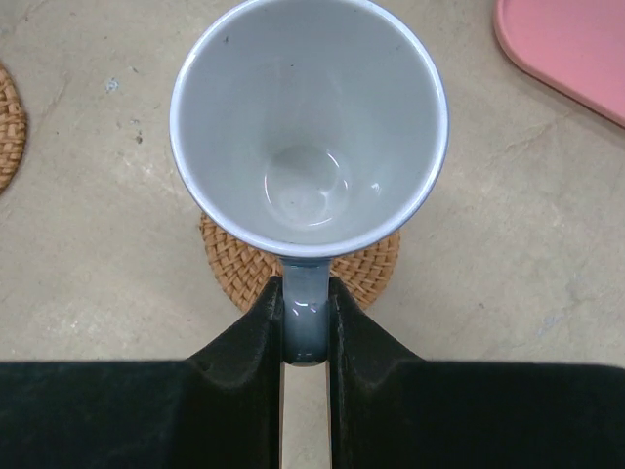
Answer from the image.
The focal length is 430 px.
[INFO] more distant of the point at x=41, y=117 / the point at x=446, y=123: point at x=41, y=117
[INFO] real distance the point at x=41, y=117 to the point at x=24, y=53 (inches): 1.4
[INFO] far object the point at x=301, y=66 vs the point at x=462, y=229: point at x=462, y=229
